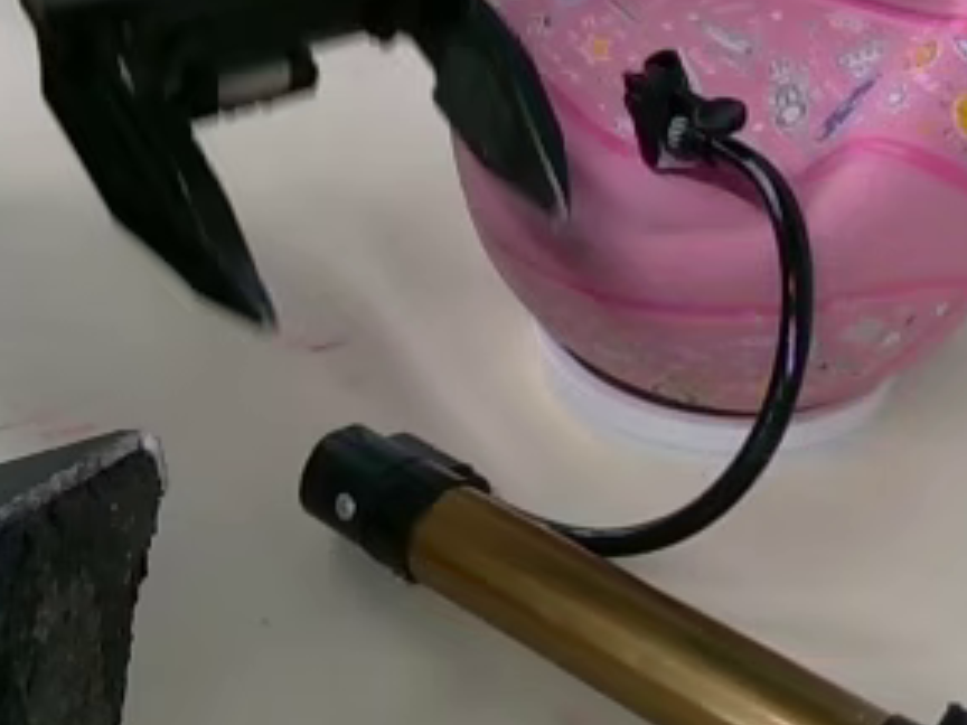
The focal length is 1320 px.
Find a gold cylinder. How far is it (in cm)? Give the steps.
Position in the image: (706, 683)
Edge pixels: (612, 695), (667, 599)
Size in pixels = √((667 − 612)² + (695 − 599)²) = 111 px
Physical size ≈ 2.6 cm
Depth = focal length × physical size / size in pixels = 1320 × 2.6 / 111 = 30.9 cm
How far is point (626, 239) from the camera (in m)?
0.341
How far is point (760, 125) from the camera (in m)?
0.349
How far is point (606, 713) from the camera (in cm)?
30.9
